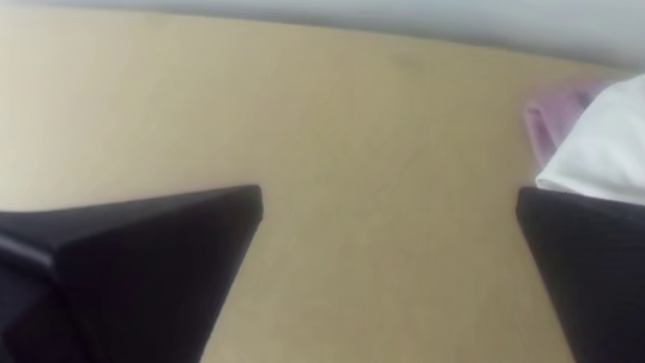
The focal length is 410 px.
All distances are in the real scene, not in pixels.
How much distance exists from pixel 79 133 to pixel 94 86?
0.063 metres

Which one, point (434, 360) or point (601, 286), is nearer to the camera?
point (601, 286)

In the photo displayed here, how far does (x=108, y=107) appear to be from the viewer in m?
0.387

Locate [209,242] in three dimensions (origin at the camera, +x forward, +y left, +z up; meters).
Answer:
(0.088, 0.025, -0.014)

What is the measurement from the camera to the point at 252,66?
40.6 centimetres

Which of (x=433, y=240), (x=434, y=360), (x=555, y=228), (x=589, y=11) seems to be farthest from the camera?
(x=589, y=11)

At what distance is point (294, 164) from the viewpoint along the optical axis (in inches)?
13.71

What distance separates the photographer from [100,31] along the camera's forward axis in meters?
0.449

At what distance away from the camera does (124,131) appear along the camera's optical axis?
1.218ft

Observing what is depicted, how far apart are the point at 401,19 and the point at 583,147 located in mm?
337

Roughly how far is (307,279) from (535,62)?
1.080 ft

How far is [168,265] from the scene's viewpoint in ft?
0.242

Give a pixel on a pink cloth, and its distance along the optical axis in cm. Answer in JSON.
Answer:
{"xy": [562, 110], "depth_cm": 32.9}

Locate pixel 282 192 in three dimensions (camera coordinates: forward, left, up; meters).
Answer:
(0.336, 0.033, -0.009)

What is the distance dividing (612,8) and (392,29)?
0.324 meters

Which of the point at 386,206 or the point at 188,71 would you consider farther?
the point at 188,71

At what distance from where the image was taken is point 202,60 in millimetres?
413

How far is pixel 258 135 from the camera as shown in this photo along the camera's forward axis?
36.4 centimetres
